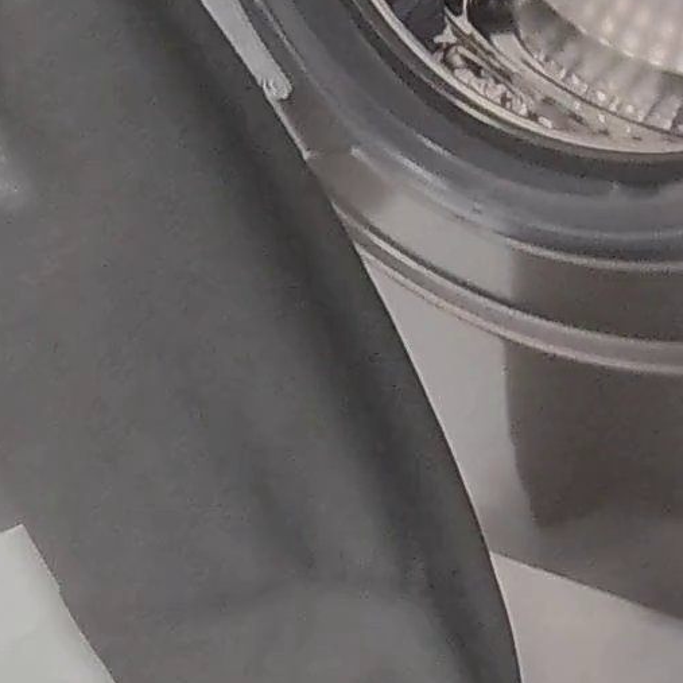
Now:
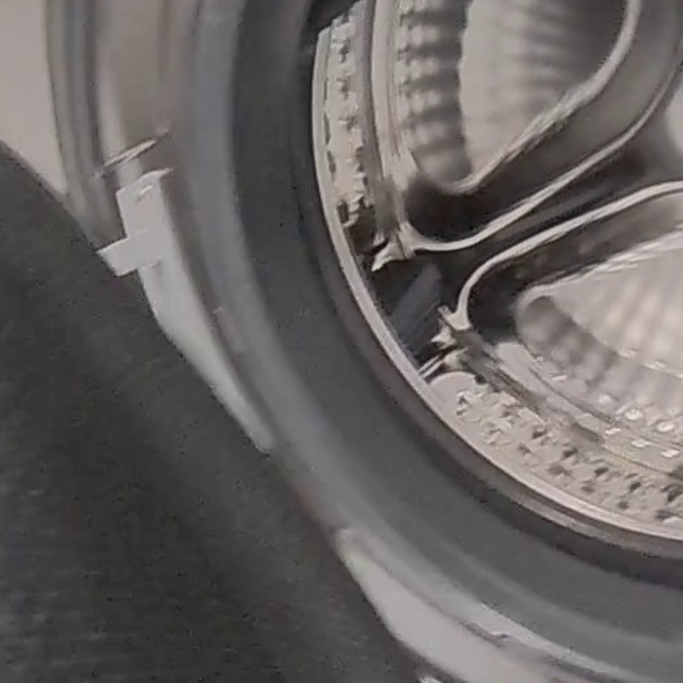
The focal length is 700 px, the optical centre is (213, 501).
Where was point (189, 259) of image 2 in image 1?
out of view
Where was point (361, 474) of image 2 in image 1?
[359, 98]
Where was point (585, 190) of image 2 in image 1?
out of view
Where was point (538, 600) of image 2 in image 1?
[497, 183]
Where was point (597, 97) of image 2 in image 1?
out of view
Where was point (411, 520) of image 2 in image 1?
[399, 131]
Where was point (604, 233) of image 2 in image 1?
out of view
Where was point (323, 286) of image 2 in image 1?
out of view
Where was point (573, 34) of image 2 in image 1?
out of view
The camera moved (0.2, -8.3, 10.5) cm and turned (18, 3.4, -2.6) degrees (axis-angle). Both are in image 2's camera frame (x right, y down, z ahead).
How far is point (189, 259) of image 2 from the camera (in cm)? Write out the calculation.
Match in image 1: out of view, so can't triangulate
Depth ≈ 27.7 cm
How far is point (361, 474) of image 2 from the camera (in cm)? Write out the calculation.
Match in image 1: (359, 98)
Lens distortion: too large to triangulate
Depth ≈ 27.8 cm
